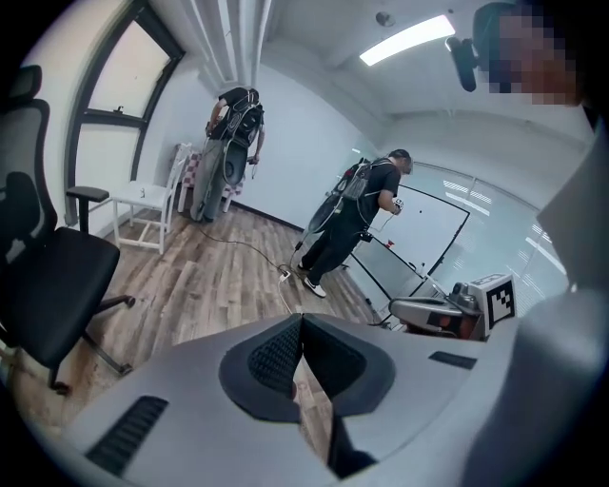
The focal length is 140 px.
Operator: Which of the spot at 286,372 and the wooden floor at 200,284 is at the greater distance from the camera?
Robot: wooden floor at 200,284
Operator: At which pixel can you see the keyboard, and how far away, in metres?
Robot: not in view
